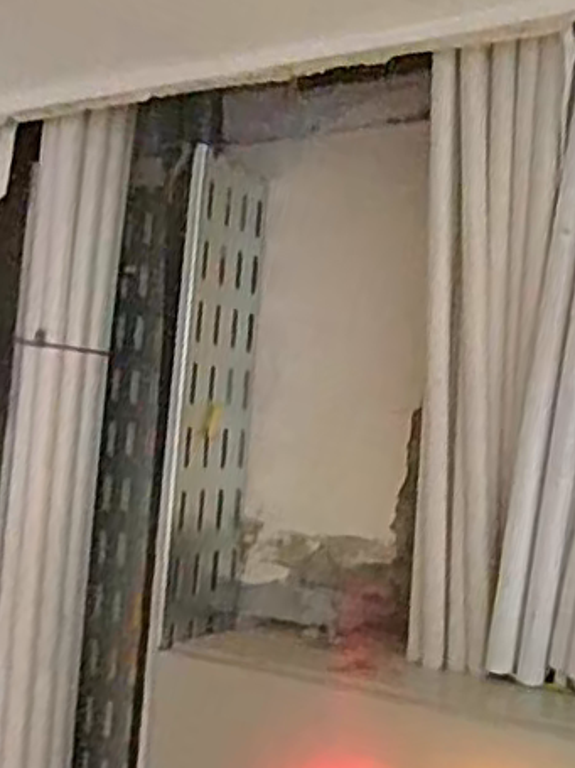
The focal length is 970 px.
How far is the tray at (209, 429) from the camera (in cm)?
82.6
